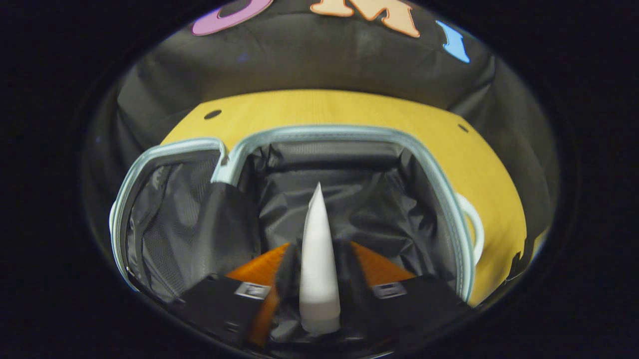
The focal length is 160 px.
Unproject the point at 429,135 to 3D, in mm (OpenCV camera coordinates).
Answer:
(296, -145, 336)

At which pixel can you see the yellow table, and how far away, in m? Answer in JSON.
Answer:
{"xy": [349, 107], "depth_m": 0.374}

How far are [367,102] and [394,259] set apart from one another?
1.487 feet

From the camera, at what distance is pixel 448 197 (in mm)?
121

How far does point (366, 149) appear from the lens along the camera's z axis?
191mm

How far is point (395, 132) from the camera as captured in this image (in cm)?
17.9

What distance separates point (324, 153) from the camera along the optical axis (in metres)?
0.194

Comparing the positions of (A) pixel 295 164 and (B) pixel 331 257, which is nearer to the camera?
(B) pixel 331 257

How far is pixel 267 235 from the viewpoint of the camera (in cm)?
15.8

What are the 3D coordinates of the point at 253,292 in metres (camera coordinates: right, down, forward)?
(-0.032, 0.062, 0.056)

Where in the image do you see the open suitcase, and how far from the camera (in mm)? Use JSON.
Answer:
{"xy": [324, 132], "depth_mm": 182}

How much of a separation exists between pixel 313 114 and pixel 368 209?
279mm

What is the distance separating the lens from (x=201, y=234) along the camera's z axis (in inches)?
3.74

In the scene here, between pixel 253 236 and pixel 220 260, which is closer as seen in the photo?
pixel 220 260

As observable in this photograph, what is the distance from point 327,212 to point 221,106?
1.526ft

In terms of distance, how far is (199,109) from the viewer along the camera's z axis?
1.217ft

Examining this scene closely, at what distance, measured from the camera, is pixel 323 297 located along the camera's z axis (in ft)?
0.267

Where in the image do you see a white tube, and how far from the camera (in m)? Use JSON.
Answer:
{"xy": [319, 259], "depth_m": 0.111}

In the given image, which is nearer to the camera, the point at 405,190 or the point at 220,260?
the point at 220,260

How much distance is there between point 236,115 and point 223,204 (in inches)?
12.98

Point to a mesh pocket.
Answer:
[169,219]

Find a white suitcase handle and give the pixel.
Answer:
[476,223]
